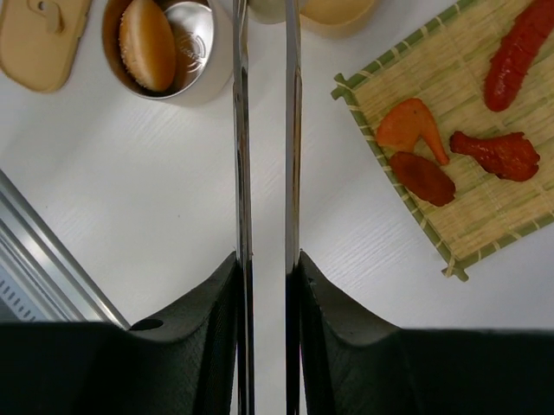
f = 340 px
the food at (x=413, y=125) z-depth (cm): 29.6
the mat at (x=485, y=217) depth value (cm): 31.4
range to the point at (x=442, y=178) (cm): 30.9
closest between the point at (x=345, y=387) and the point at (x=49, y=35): point at (x=345, y=387)
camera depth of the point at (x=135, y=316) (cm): 43.2
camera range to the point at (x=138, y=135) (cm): 38.8
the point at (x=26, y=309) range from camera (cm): 47.0
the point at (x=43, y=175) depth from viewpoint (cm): 42.7
